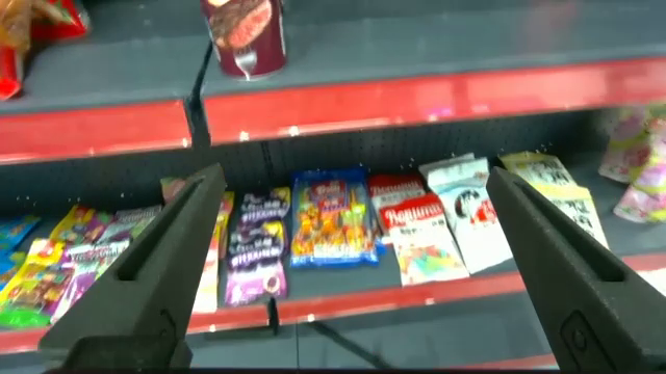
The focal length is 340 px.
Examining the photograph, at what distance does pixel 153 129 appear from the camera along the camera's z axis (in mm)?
304

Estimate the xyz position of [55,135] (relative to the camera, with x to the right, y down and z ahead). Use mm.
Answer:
(-243, -53, 303)

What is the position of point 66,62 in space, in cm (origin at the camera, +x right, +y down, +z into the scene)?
(-27.8, -14.0, 36.0)

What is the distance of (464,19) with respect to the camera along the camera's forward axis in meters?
0.39

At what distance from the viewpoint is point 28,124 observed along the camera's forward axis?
0.30 metres

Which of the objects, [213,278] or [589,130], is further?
[589,130]

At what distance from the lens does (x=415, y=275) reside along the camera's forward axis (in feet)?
1.99

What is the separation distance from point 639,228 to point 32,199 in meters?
1.26

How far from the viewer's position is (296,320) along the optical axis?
1.949ft

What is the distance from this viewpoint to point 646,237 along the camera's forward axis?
65.7cm

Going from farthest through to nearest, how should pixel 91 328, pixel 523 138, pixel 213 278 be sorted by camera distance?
pixel 523 138 → pixel 213 278 → pixel 91 328

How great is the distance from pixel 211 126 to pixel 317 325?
0.76 metres

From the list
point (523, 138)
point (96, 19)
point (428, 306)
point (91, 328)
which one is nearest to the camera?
point (91, 328)

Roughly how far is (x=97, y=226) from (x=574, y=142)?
3.553 ft

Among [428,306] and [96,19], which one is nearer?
[96,19]

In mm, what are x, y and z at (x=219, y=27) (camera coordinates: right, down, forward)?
(-92, -139, 283)

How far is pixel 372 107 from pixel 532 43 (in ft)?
0.57

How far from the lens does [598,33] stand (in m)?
0.34

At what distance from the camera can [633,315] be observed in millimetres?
71

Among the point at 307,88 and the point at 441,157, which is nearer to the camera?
the point at 307,88

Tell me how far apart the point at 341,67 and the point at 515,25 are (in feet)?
0.68

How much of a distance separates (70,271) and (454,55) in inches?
29.57

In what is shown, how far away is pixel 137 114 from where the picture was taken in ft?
0.98
